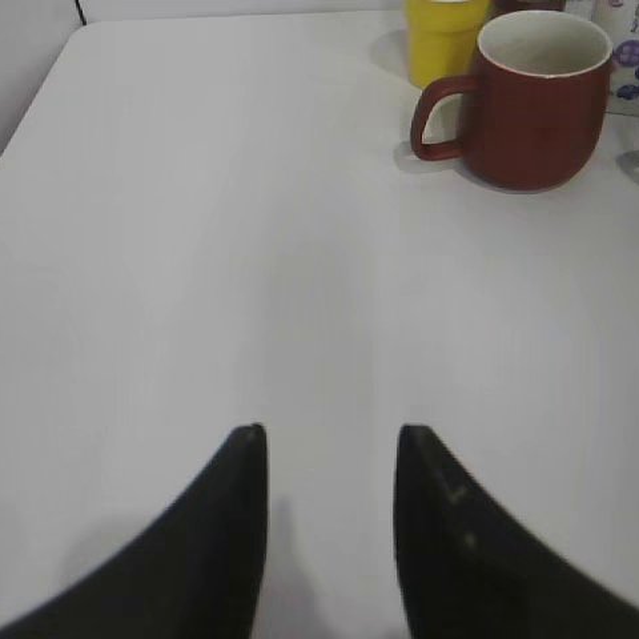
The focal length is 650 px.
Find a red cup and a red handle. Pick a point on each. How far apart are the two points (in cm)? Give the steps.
Red cup: pixel (537, 87), depth ≈ 36.6 cm
Red handle: pixel (445, 87), depth ≈ 39.8 cm
Difference in the image plane ≈ 4.6 cm
Depth difference = 39.8 - 36.6 = 3.2 cm
Distance = √(difference in the image plane² + depth difference²) = √(4.6² + 3.2²) = 5.6 cm
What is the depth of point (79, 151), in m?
0.485
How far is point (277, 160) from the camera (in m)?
0.464
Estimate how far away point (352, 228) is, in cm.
41.3
